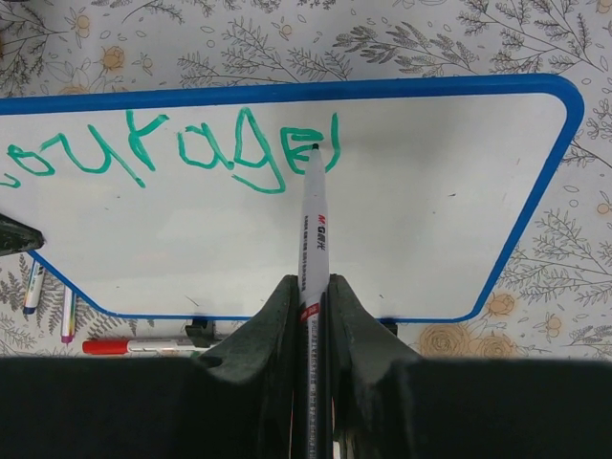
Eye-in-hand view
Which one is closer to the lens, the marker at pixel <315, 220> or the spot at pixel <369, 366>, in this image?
the spot at pixel <369, 366>
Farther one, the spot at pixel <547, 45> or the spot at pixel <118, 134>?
the spot at pixel <547, 45>
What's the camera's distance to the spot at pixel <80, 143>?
0.188 m
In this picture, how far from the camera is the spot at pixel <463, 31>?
0.310 m
